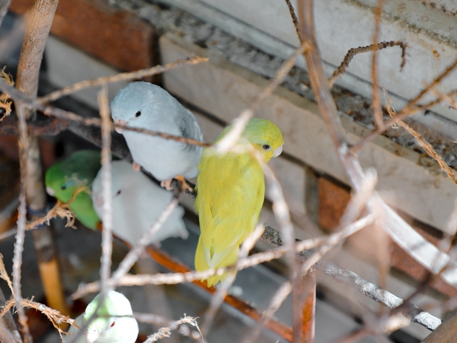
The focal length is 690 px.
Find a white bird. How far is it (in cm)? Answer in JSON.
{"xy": [157, 119], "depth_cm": 45.6}
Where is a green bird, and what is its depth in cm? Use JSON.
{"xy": [75, 180], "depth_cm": 57.5}
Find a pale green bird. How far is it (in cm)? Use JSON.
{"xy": [232, 195], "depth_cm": 43.2}
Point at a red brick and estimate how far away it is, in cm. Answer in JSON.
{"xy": [369, 242], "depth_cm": 59.2}
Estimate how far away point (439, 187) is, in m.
0.494
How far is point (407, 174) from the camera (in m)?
0.502
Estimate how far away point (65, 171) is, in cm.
57.7
